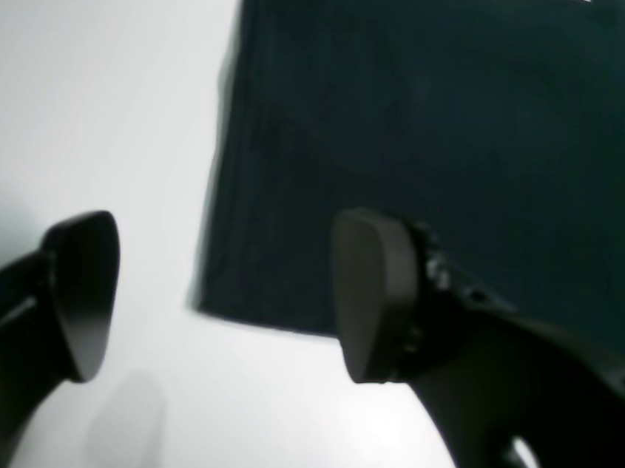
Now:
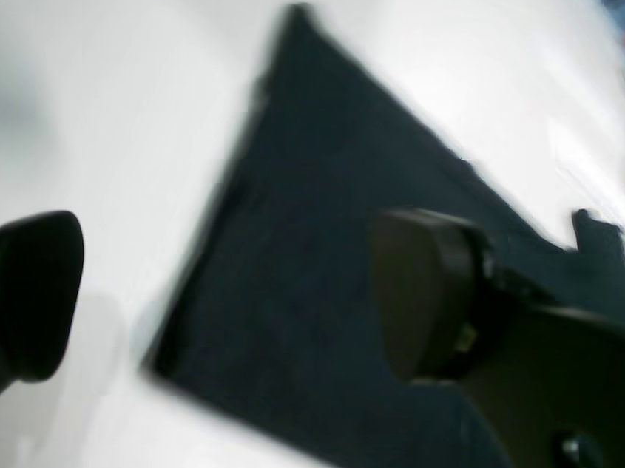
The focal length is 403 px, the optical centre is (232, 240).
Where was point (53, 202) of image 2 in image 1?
[141, 55]
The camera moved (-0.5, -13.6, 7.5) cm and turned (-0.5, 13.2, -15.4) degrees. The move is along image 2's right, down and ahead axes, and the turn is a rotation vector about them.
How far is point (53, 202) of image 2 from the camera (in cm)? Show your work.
Match in image 1: (141, 55)
Lens distortion: small
Without the rotation = (141, 55) rotated by (0.5, -13.2, 15.4) degrees = (96, 6)
Disparity in y = 6 - 202 = -196 px
Pixels from centre = 6 - 240 = -234 px
Depth = (focal length * move down - pixels from centre * move ahead) / disparity = (403 * (-13.6) - (-234) * 7.5) / (-196) = (-5480.8 - (-1755)) / (-196) = -3725.8 / (-196) = 19.0 cm
